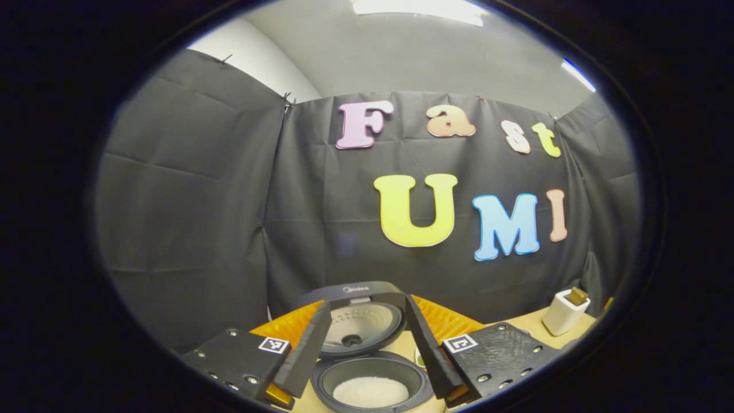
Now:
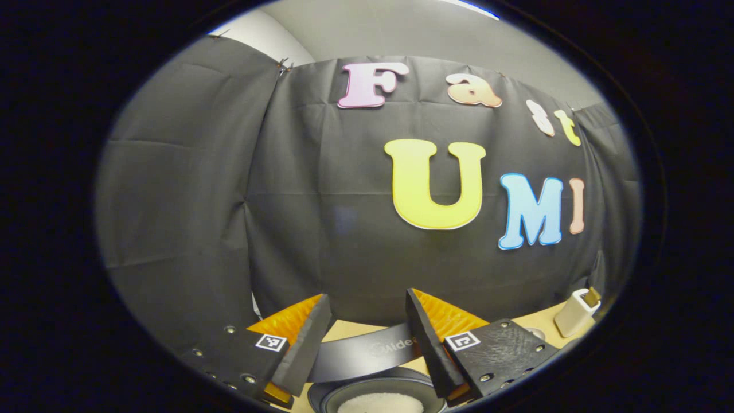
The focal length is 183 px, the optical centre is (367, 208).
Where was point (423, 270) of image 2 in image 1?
[409, 279]
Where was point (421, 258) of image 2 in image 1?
[407, 270]
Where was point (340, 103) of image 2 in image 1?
[338, 144]
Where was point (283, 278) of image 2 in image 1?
[295, 289]
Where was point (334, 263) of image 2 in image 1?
[337, 275]
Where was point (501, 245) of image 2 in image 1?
[477, 257]
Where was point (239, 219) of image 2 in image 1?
[259, 241]
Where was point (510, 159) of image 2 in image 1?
[483, 182]
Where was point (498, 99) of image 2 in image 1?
[472, 127]
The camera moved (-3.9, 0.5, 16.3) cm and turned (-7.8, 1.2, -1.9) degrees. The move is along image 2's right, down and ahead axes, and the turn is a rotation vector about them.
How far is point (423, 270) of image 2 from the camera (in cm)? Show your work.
Same point in image 1: (409, 279)
Lens distortion: too large to triangulate
Estimated depth ~ 55.0 cm
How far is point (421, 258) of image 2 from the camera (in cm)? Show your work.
Same point in image 1: (407, 270)
Lens distortion: too large to triangulate
Estimated depth ~ 55.0 cm
